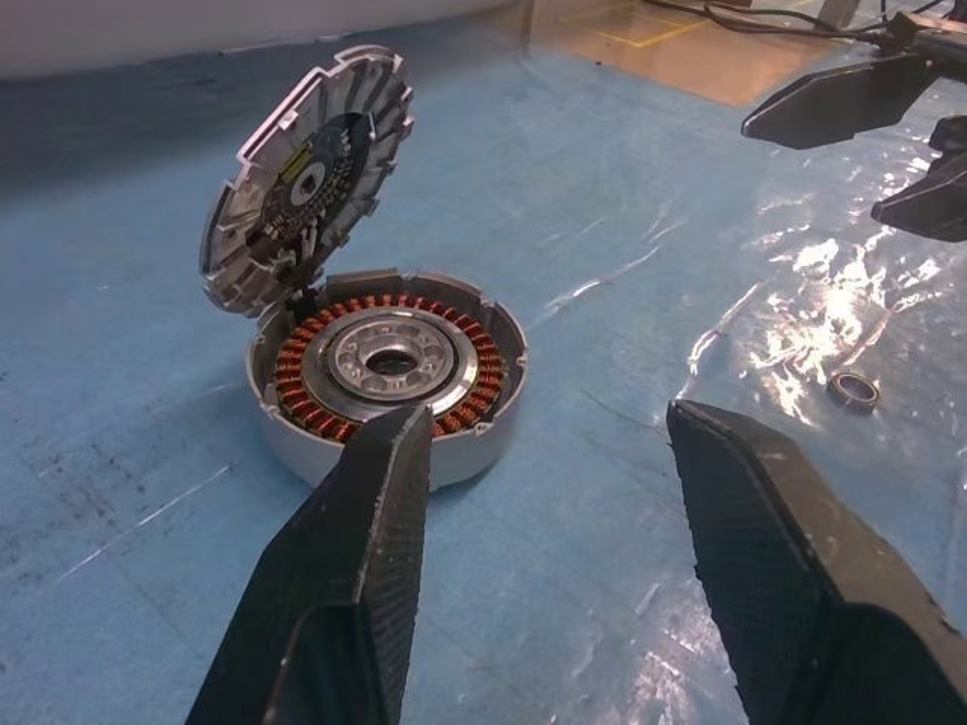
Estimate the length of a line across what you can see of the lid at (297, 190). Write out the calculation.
True span ≈ 8.7 cm
Edges: (210, 299), (401, 63)
Span in the image = √((401 - 210)² + (299 - 63)²) = 304 px
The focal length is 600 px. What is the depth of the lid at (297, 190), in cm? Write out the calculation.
Distance from the camera = focal length · true span / span in the image = 600 · 8.7 / 304 = 17.2 cm
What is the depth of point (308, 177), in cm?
17.7
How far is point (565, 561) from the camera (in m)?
0.182
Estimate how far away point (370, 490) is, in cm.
7.4
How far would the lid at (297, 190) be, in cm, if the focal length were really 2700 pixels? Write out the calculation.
Distance from the camera = focal length · true span / span in the image = 2700 · 8.7 / 304 = 77.3 cm
